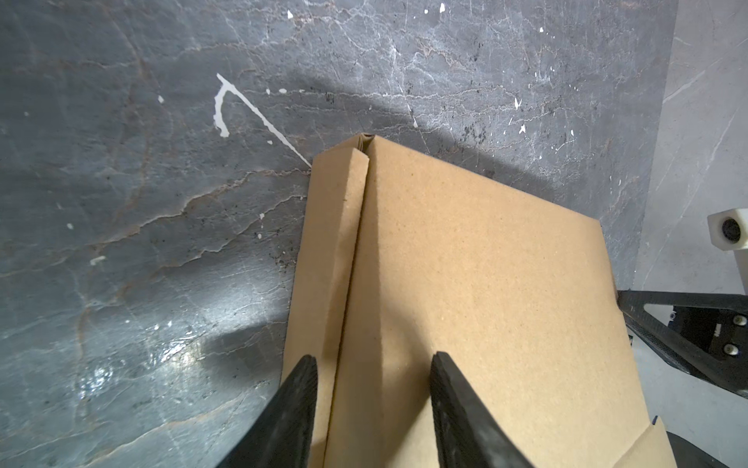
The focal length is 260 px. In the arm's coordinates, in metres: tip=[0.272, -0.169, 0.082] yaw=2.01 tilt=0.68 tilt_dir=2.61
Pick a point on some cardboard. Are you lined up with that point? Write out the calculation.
Cardboard: pixel (481, 278)
Where the gripper would land, going straight down: (373, 371)
Gap right in the picture ≈ 0.059 m
Gap up in the picture ≈ 0.023 m
Picture right, in the arm's axes = (cos(yaw), sin(yaw)) = (cos(2.01), sin(2.01)) = (-0.425, 0.905)
Picture up, in the arm's axes = (-sin(yaw), cos(yaw)) = (-0.905, -0.425)
Move = gap right · picture right + gap up · picture up = 0.059 · (-0.425, 0.905) + 0.023 · (-0.905, -0.425) = (-0.046, 0.044) m
New position = tip + move = (0.272, -0.169) + (-0.046, 0.044) = (0.226, -0.125) m
Distance to move = √((-0.046)² + 0.044²) = 0.064 m
Lined up (within 0.02 m)? 0.064 ≥ 0.02, so no
